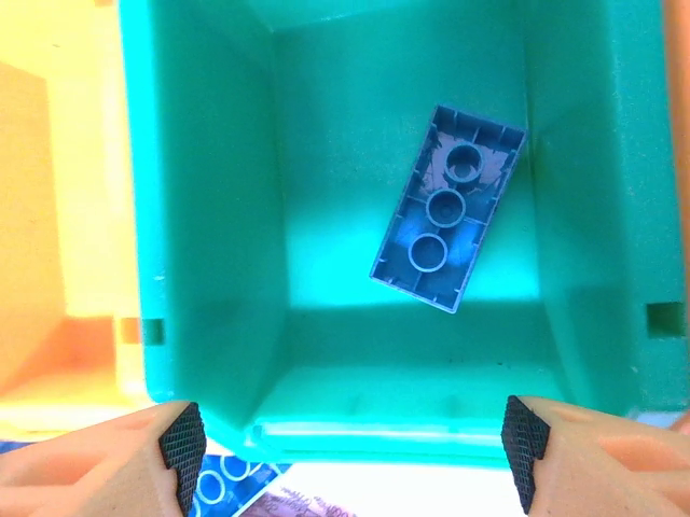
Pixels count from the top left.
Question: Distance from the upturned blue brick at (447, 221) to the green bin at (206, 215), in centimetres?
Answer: 8.1 cm.

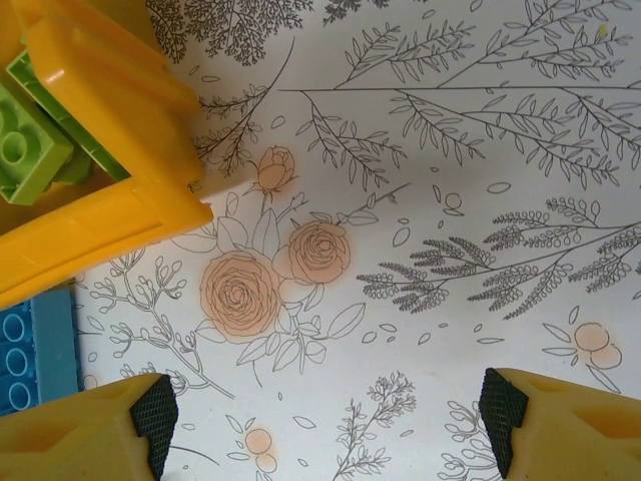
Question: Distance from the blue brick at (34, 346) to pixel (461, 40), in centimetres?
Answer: 22.3 cm.

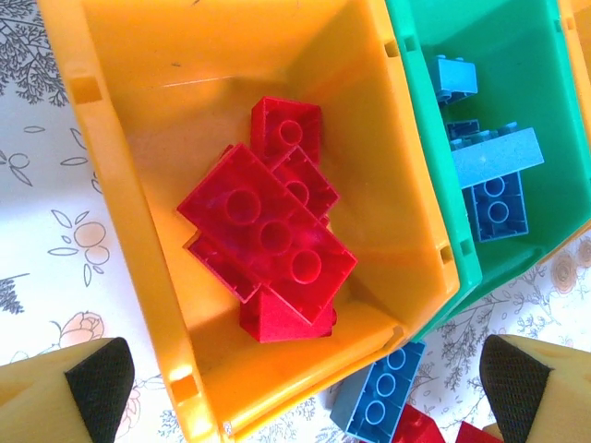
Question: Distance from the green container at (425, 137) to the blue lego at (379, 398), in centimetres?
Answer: 14.9 cm.

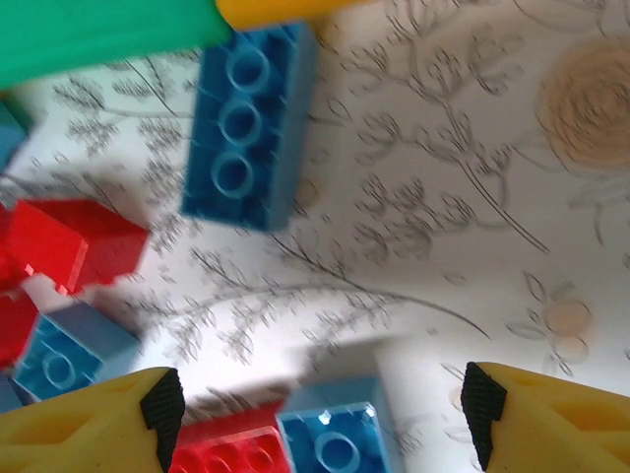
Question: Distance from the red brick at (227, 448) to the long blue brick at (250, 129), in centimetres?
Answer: 11.0 cm.

